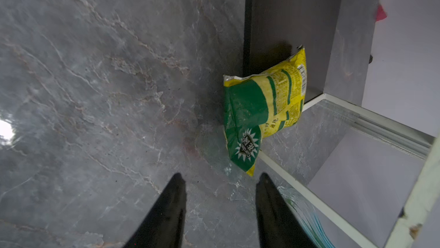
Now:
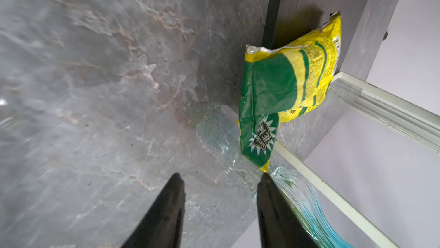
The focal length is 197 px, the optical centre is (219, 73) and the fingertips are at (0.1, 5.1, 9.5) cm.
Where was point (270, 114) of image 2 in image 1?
[252, 127]
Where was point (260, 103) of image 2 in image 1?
[239, 117]
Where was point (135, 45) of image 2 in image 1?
[149, 79]
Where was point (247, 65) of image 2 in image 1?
[225, 89]
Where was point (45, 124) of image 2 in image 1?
[93, 132]
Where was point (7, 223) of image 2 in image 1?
[63, 205]
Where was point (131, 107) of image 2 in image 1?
[146, 122]
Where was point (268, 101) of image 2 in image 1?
[244, 115]
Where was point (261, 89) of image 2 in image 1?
[237, 106]
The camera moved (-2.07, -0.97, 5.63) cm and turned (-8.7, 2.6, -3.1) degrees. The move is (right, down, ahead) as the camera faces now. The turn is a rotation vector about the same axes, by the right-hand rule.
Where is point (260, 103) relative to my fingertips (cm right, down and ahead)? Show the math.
Match in image 1: (239, 117)
Lens distortion: small
With the camera's turn undone = (239, 117) rotated by (8.7, -2.6, 3.1) degrees = (228, 87)
Shift in x = 228 - 260 = -32 px
Pixels from centre = 228 - 219 = 9 px
Depth = (focal length * move right - pixels from centre * move ahead) / shift = (197 * (-2.07) - 9 * 5.63) / (-32) = (-407.79 - 50.67) / (-32) = -458.46 / (-32) = 14.3 cm
Right of the camera ≈ 3.0 cm
Down from the camera ≈ 2.0 cm
Offset = (right, down, depth) - fingertips = (3.0, 2.0, 14.3) - (0.1, 5.1, 9.5) = (2.9, -3.1, 4.8) cm
Between the fingers? no
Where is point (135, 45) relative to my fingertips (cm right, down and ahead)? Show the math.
Match in image 1: (149, 79)
Lens distortion: small
With the camera's turn undone = (149, 79) rotated by (8.7, -2.6, 3.1) degrees = (139, 45)
Shift in x = 139 - 135 = 4 px, too small to triangulate
Depth ≈ 11.0 cm
Right of the camera = (x - centre x) * depth / focal length = (135 - 219) * 11.0 / 197 = -4.7 cm
Down from the camera = (y - centre y) * depth / focal length = (45 - 73) * 11.0 / 197 = -1.6 cm
Offset = (right, down, depth) - fingertips = (-4.7, -1.6, 11.0) - (0.1, 5.1, 9.5) = (-4.8, -6.7, 1.5) cm
Between the fingers? no
